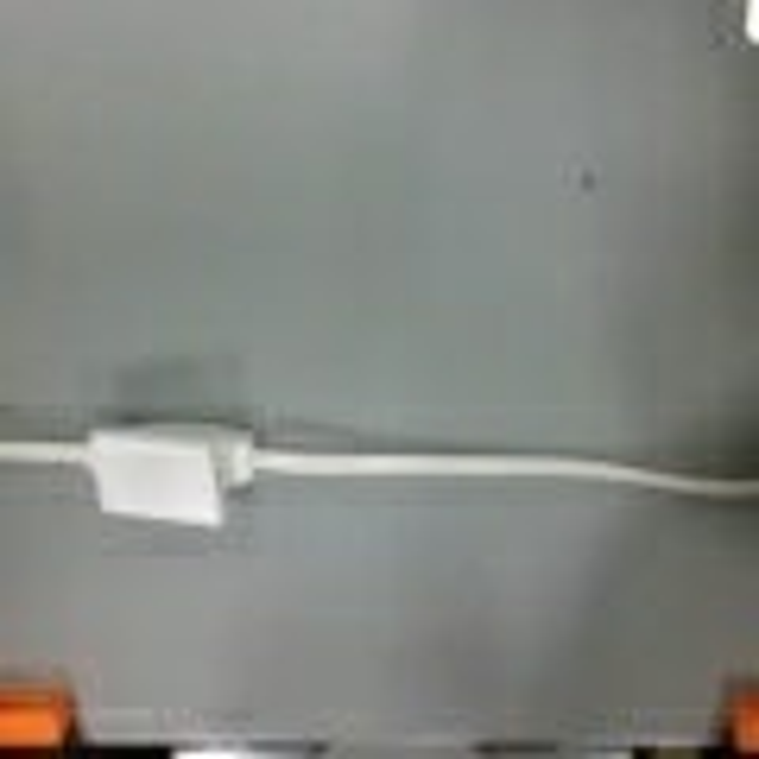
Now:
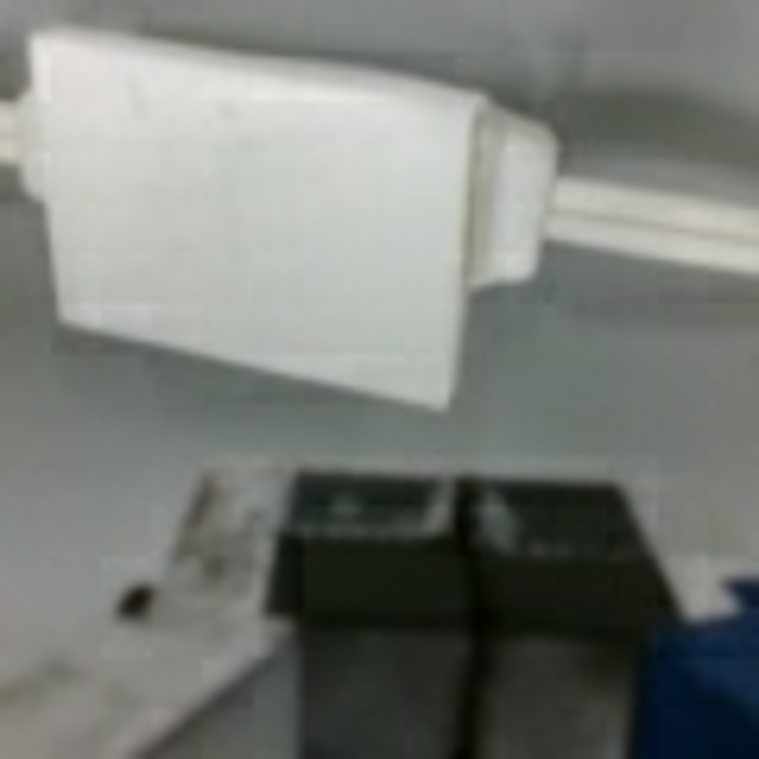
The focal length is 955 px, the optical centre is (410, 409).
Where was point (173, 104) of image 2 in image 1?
[132, 447]
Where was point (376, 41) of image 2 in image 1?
[196, 411]
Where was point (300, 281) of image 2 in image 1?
[172, 490]
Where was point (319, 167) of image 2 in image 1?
[173, 459]
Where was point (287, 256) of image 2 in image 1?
[167, 484]
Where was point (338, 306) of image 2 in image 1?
[184, 496]
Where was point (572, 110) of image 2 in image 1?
[261, 424]
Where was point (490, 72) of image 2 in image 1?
[233, 416]
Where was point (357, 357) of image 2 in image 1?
[192, 510]
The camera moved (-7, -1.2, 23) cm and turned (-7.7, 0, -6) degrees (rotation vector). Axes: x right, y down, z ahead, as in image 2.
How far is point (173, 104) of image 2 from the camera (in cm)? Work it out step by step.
Match in image 1: (132, 447)
Lens distortion: small
With the camera's turn undone = (132, 447) rotated by (7.7, 0, 6) degrees = (135, 289)
Shift in y = 289 - 104 = 185 px
Pixels from centre = 289 - 409 = -120 px
Depth = (focal length × move down - pixels from centre × move ahead) / shift = (955 × (-1.2) - (-120) × 23) / 185 = (-1146 - (-2760)) / 185 = 1614 / 185 = 8.7 cm
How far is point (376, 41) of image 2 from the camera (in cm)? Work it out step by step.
Match in image 1: (196, 411)
Lens distortion: small
With the camera's turn undone = (196, 411) rotated by (7.7, 0, 6) degrees = (202, 259)
Shift in y = 259 - 41 = 218 px
Pixels from centre = 259 - 409 = -150 px
Depth = (focal length × move down - pixels from centre × move ahead) / shift = (955 × (-1.2) - (-150) × 23) / 218 = (-1146 - (-3450)) / 218 = 2304 / 218 = 10.6 cm
